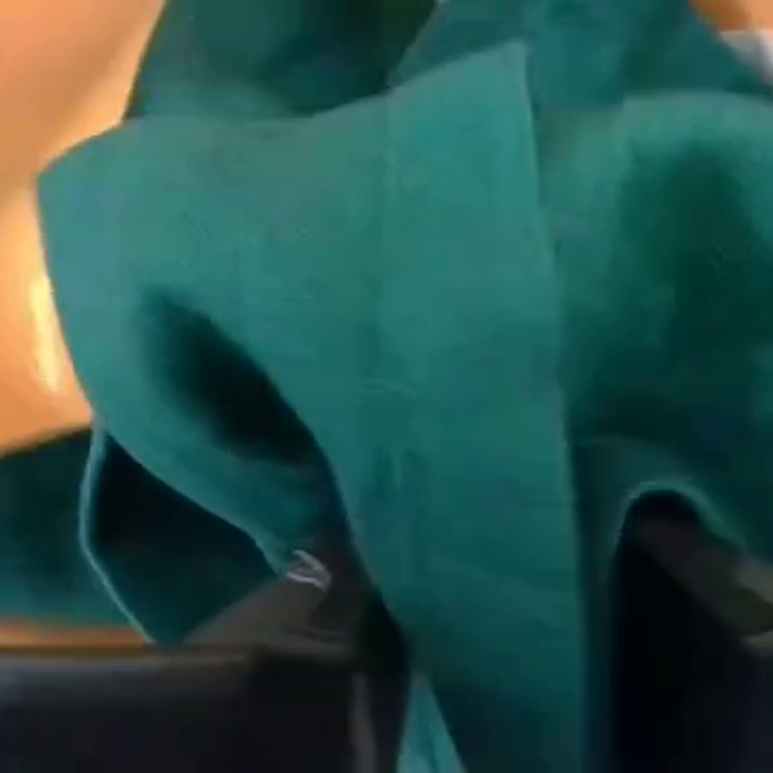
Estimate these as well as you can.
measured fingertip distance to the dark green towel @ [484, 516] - 3.5 cm
